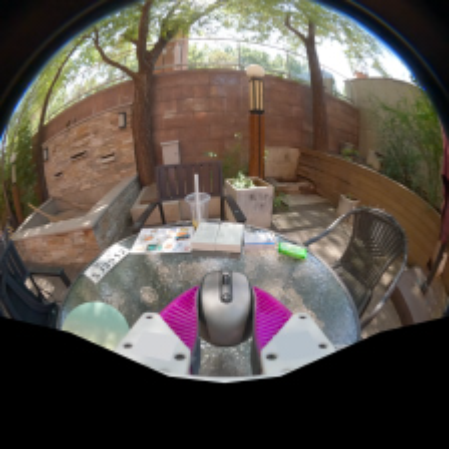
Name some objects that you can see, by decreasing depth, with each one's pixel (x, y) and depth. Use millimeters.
- lamp post: [253, 155], 2158 mm
- white square planter: [345, 205], 2094 mm
- white square planter: [255, 203], 1844 mm
- dark wooden chair: [175, 181], 1199 mm
- clear plastic cup: [201, 213], 628 mm
- white book: [229, 237], 541 mm
- white book: [203, 239], 535 mm
- white paper strip: [117, 253], 502 mm
- green plastic object: [295, 251], 486 mm

